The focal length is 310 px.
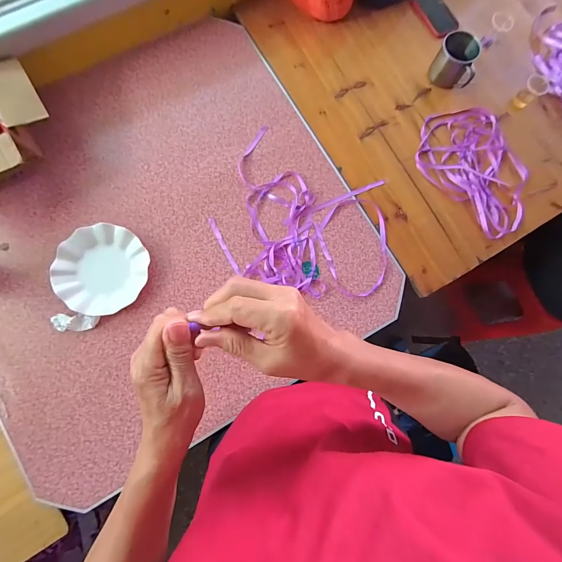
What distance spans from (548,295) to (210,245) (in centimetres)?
104.5

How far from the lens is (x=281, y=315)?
0.771 ft

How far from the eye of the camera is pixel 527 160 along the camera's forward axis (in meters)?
0.762

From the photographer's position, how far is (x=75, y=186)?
0.653 meters

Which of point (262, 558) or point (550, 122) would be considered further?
point (550, 122)

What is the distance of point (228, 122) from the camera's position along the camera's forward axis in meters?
0.700

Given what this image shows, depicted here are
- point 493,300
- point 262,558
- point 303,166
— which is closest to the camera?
point 262,558

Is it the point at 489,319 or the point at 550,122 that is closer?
the point at 550,122

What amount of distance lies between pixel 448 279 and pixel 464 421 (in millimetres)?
430

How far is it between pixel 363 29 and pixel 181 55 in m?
0.450

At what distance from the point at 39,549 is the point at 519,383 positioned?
66.81 inches

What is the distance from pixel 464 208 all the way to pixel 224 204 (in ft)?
1.773

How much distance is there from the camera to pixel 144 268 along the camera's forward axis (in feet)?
2.052

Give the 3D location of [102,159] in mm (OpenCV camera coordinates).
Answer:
(-389, -265, 670)

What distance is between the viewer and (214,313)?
0.808 ft

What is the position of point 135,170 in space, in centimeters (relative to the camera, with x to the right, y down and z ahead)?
(-32.0, -24.1, 67.1)

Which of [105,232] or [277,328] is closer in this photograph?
[277,328]

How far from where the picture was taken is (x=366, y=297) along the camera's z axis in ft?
2.154

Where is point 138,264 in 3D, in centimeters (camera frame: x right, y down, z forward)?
(-29.1, -3.5, 62.7)

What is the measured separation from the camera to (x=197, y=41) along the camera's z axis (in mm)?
720

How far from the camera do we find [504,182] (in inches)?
27.48

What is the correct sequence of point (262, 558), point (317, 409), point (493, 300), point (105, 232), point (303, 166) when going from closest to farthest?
1. point (262, 558)
2. point (317, 409)
3. point (105, 232)
4. point (303, 166)
5. point (493, 300)

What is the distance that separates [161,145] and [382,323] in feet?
2.035
